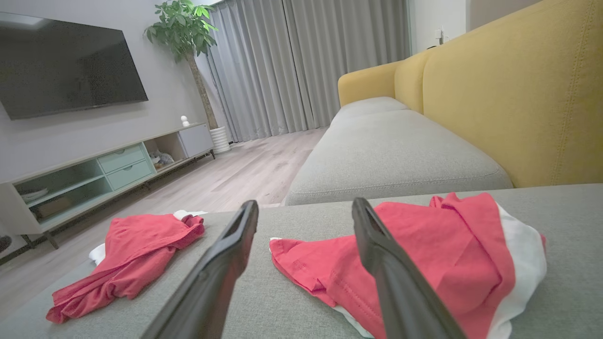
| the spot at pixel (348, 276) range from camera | 0.2 metres |
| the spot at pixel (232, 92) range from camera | 3.8 metres |
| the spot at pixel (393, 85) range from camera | 2.5 metres |
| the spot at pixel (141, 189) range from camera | 2.5 metres |
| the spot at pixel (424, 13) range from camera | 2.2 metres |
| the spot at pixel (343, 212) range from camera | 0.4 metres |
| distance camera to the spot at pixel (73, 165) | 1.7 metres |
